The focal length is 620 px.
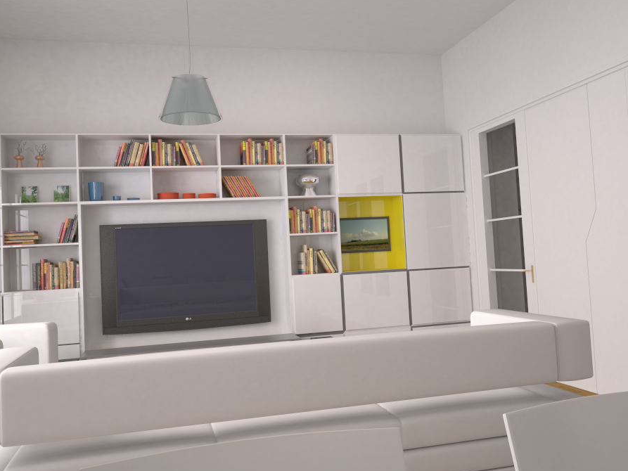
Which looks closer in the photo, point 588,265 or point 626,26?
point 626,26

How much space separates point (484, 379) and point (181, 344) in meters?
3.83

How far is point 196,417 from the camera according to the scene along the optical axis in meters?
2.37

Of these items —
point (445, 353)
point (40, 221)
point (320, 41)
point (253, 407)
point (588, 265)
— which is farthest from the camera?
point (320, 41)

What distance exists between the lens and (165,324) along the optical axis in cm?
628

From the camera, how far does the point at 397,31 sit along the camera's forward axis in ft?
21.2

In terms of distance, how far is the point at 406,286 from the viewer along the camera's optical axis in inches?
262

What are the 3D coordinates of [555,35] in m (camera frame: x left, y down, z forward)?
(-2.05, -1.70, 5.21)

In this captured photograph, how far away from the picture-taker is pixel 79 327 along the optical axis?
19.3ft

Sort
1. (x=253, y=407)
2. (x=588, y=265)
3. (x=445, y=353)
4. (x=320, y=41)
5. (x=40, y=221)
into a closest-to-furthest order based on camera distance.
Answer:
(x=253, y=407)
(x=445, y=353)
(x=588, y=265)
(x=40, y=221)
(x=320, y=41)

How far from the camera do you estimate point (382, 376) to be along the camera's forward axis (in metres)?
2.55

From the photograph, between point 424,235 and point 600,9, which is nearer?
point 600,9

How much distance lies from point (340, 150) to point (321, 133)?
477 mm

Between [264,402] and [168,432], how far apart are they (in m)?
0.43

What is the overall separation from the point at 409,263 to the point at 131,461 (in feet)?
19.4

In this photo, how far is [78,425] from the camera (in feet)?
7.44

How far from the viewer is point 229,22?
19.7 feet

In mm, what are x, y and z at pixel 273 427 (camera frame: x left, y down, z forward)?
(160, 771, 2525)

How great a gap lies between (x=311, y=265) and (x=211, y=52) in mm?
2520

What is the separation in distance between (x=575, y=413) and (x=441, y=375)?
1544mm

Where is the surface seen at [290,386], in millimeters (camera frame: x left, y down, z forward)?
(90, 592, 2457)

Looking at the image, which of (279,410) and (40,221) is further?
(40,221)

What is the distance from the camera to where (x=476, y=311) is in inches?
137
